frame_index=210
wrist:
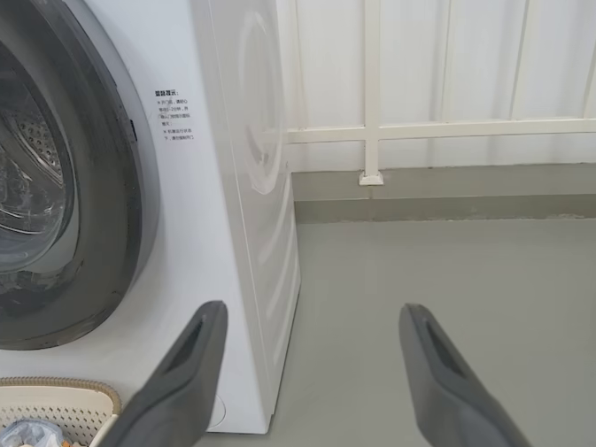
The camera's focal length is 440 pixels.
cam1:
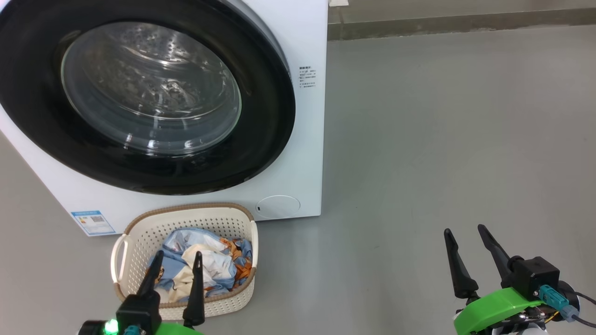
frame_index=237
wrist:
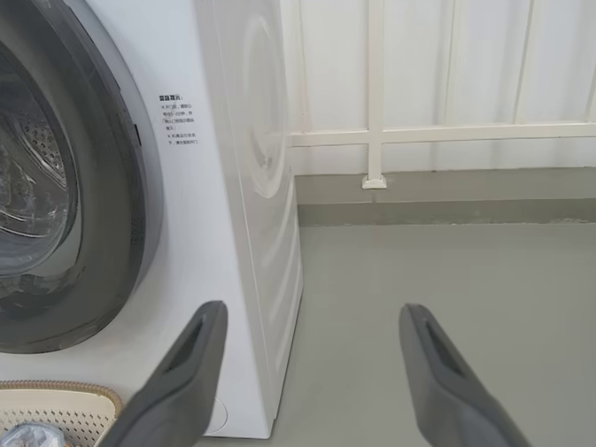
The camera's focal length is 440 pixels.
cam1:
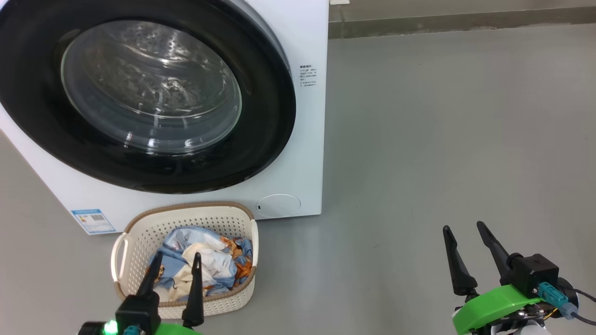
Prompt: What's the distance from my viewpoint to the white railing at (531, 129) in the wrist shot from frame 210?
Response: About 1.162 meters

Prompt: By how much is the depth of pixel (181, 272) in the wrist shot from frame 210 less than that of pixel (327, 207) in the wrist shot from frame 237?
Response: 0.763 meters

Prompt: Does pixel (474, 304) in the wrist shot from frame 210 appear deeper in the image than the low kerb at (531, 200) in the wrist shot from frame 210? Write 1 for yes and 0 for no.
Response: 0

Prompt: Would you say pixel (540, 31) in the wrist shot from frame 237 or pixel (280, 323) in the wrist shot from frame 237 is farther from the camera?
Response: Pixel (540, 31) in the wrist shot from frame 237

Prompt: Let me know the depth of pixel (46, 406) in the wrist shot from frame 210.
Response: About 0.587 meters

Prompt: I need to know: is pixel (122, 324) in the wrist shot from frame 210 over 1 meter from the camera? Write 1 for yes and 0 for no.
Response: 0

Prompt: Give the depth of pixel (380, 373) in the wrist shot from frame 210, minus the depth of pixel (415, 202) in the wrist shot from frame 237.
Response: -0.497 meters

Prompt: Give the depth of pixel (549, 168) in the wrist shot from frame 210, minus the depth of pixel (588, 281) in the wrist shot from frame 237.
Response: 0.388 meters

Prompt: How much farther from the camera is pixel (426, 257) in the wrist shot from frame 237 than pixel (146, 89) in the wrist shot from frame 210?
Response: 0.658 meters

